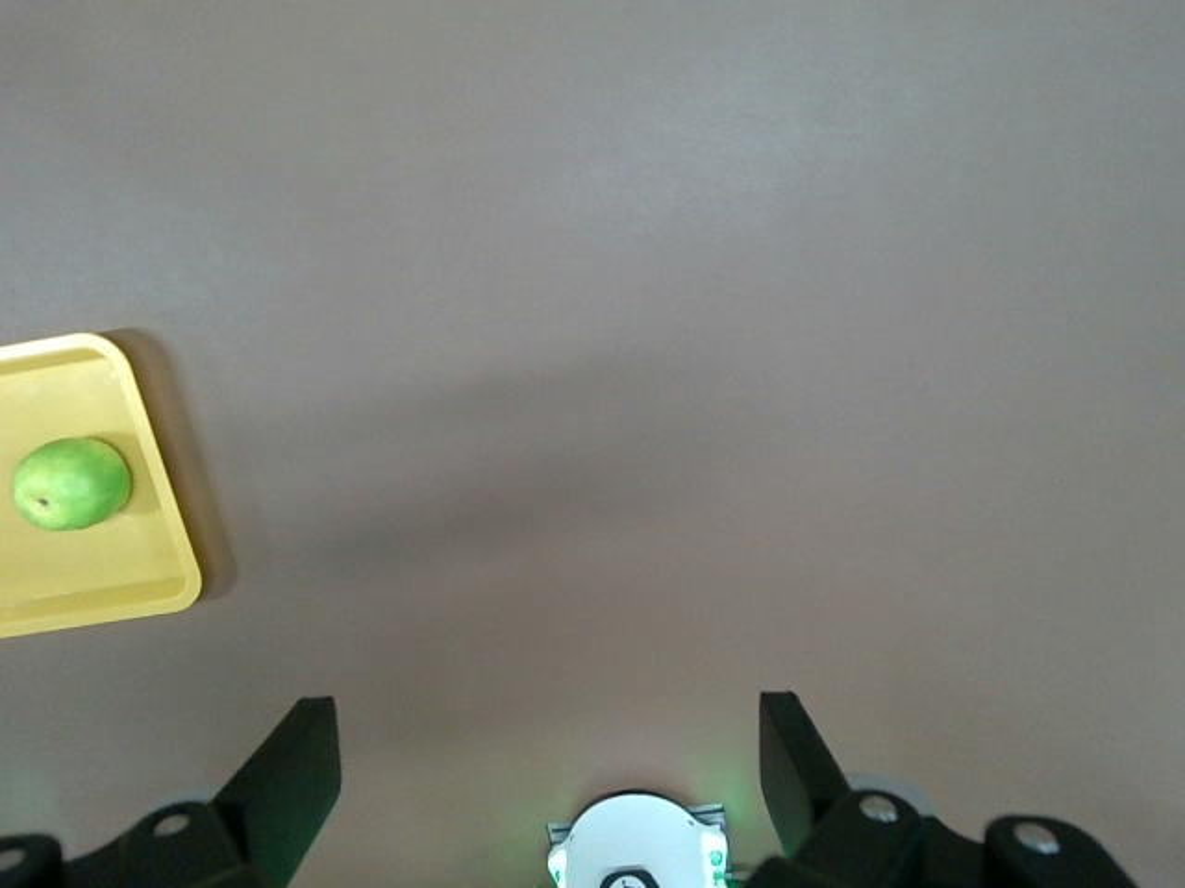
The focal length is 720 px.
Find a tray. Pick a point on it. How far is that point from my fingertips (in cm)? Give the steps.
Where the fingertips would meet: pixel (549, 707), depth ≈ 16.4 cm
Tray: pixel (67, 387), depth ≈ 64.1 cm
Forward = object depth − fingertip depth = 64.1 − 16.4 = 47.7 cm
Right of the fingertips ≈ -46.7 cm
Down from the fingertips ≈ -11.3 cm
Total distance = √(forward² + right² + down²) = √(47.7² + (-46.7)² + (-11.3)²) = 67.7 cm
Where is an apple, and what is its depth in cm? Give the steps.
Pixel: (71, 481)
Edge pixels: (71, 439), (71, 528)
Size in the image = 528 − 439 = 89 px
True size ≈ 7.6 cm
Distance from the camera = focal length × true size / size in the image = 720 × 7.6 / 89 = 61.5 cm
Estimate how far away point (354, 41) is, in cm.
55.7
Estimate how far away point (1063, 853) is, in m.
0.091
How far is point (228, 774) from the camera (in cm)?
74.9
